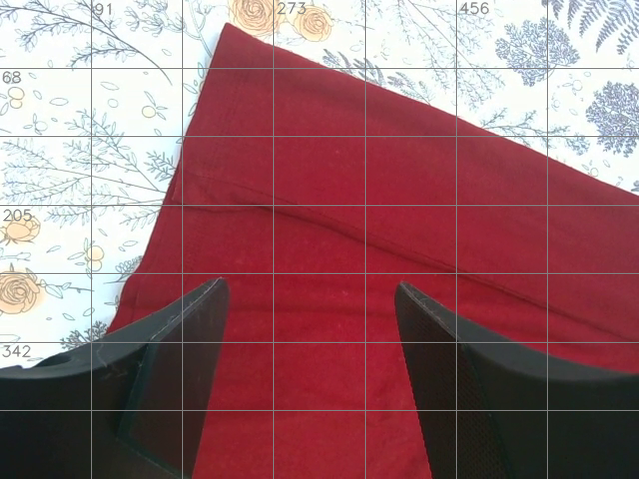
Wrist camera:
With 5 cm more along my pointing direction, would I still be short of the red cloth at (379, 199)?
Yes.

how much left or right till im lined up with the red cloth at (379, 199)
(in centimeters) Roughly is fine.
5 cm to the right.

